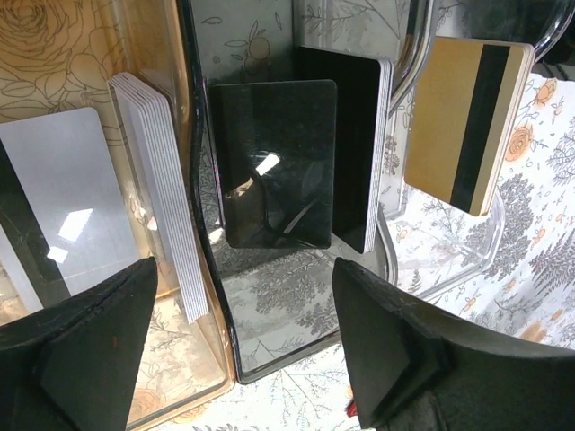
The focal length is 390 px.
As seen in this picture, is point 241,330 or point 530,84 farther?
point 530,84

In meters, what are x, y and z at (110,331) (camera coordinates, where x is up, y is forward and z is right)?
(-0.029, 0.094, -0.045)

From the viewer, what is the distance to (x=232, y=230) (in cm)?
19.5

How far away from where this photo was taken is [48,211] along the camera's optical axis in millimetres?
151

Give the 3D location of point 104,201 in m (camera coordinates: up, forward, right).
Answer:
(0.006, 0.161, -0.080)

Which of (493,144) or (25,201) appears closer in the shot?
(25,201)

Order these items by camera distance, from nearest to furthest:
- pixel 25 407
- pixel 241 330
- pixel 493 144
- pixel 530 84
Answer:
pixel 25 407, pixel 493 144, pixel 241 330, pixel 530 84

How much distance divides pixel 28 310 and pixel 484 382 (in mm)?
182

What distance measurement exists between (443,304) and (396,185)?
0.552 ft

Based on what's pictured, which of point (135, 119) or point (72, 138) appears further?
point (72, 138)

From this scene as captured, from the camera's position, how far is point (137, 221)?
0.576ft

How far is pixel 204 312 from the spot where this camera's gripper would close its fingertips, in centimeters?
2.4

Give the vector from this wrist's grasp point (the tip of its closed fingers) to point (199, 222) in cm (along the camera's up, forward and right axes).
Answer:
(1.8, -1.8, -1.5)

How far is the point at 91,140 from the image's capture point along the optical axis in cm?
14.8

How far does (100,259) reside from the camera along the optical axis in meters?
0.172

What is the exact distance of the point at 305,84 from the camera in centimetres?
15.8

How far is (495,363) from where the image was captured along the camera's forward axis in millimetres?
54

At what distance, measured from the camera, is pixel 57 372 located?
0.221 ft

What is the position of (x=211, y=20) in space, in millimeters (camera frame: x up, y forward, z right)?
(79, 154, -31)

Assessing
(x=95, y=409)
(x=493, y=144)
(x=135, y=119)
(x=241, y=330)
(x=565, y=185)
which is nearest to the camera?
(x=95, y=409)

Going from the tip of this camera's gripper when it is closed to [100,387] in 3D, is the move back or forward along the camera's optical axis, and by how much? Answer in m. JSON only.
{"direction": "back", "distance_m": 0.061}

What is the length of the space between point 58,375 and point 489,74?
0.205 metres

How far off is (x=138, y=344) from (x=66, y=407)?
47 millimetres

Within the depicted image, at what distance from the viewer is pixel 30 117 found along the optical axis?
0.135m

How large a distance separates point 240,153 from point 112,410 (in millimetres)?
112

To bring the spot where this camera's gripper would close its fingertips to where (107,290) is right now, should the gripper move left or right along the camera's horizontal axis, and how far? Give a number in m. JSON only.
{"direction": "left", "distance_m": 0.033}

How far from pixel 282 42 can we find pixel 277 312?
0.163 meters
